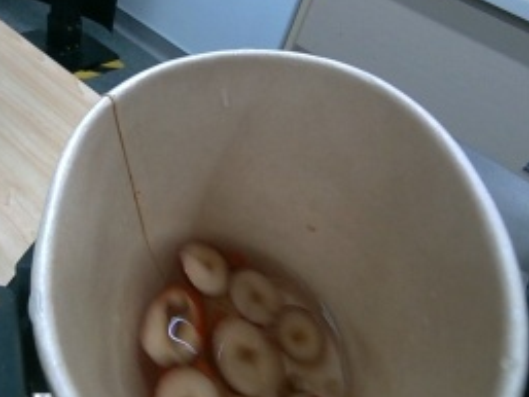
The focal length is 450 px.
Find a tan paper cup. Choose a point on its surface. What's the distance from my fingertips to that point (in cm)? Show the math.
Where the fingertips would meet: pixel (241, 213), depth: about 11.2 cm
Tan paper cup: pixel (258, 151), depth: about 11.9 cm
Ahead = object depth - fingertip depth = 11.9 - 11.2 = 0.7 cm
Right of the fingertips: about 0.5 cm
Down from the fingertips: about -1.6 cm
Total distance = sqrt(ahead^2 + right^2 + down^2) = sqrt(0.7^2 + 0.5^2 + (-1.6)^2) = 1.8 cm
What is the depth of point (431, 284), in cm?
8.5
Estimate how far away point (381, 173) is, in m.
0.095
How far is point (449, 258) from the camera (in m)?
0.080
